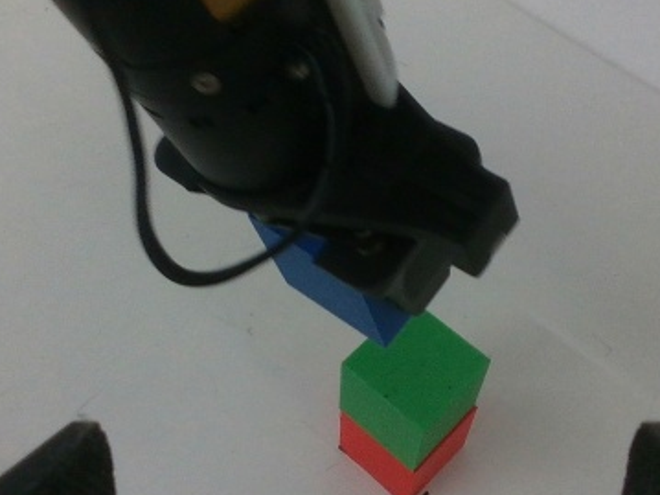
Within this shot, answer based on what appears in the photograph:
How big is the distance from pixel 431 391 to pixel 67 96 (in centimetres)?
38.3

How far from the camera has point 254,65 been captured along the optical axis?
18.4 cm

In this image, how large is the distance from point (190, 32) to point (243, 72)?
1.7 cm

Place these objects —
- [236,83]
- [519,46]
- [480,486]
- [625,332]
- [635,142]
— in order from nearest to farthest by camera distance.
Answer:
[236,83]
[480,486]
[625,332]
[635,142]
[519,46]

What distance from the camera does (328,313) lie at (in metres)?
0.510

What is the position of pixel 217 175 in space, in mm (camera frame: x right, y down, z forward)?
(-30, -19, 219)

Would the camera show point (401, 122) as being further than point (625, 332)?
No

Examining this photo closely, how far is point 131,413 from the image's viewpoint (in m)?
0.473

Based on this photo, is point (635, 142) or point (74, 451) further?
point (635, 142)

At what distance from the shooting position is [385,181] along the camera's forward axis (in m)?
0.218

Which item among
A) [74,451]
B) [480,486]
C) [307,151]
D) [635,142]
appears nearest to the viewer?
[74,451]

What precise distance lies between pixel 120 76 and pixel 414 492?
0.314m

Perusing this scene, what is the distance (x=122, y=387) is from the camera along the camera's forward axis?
481 millimetres

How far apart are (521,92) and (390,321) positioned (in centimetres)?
38.4

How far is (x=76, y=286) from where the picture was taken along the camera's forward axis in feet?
1.708

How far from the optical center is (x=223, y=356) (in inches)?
19.40

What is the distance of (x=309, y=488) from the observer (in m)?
0.449

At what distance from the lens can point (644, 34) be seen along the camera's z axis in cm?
61.2

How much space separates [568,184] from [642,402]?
0.163 m

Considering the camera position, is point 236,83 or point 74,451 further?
point 236,83

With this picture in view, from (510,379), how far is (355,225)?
0.984 ft

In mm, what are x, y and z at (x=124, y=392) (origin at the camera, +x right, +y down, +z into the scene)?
(-119, 84, 480)

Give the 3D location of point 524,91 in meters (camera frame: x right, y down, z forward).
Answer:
(0.146, -0.117, 0.628)
